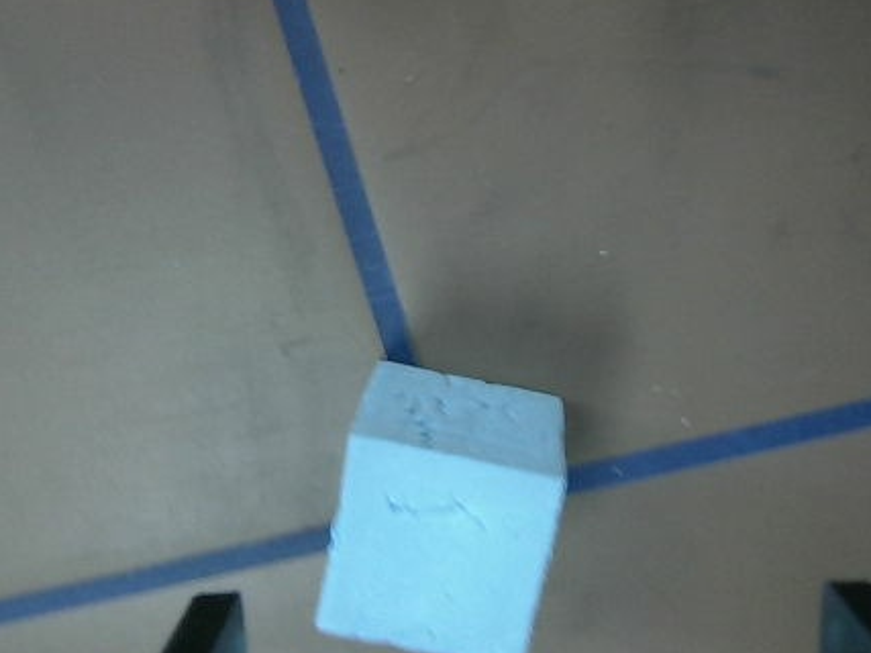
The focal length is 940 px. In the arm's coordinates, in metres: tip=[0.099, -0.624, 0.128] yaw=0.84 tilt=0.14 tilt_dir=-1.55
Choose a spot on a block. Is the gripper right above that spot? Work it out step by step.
Block: pixel (455, 462)
Going straight down, the gripper lands at: (542, 377)
Gap right in the image ≈ -0.022 m
Gap up in the image ≈ -0.007 m
Image right, in the arm's axes = (cos(yaw), sin(yaw)) = (cos(0.84), sin(0.84)) = (0.667, 0.745)
Image up, in the arm's axes = (-sin(yaw), cos(yaw)) = (-0.745, 0.667)
Move = gap right * image right + gap up * image up = -0.022 * (0.667, 0.745) + (-0.007) * (-0.745, 0.667) = (-0.009, -0.021) m
New position = tip + move = (0.099, -0.624) + (-0.009, -0.021) = (0.090, -0.645) m
Length of the move = sqrt((-0.009)^2 + (-0.021)^2) = 0.023 m
Lined up (within 0.02 m)? 0.023 >= 0.02, so no
